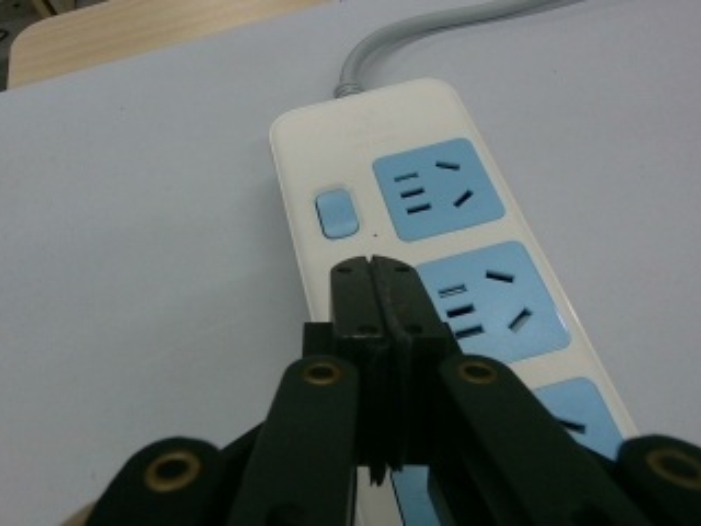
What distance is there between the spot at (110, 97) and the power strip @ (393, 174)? approx 15.8 centimeters
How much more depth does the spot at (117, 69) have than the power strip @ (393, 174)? Just about 8.1 centimeters.
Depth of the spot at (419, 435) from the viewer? Roughly 7.9 centimeters from the viewpoint.
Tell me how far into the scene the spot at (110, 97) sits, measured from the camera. Maybe 22.6 centimeters.
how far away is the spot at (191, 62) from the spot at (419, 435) Approximately 22.1 centimeters.
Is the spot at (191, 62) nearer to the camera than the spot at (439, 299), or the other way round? The spot at (439, 299), by the look of it.
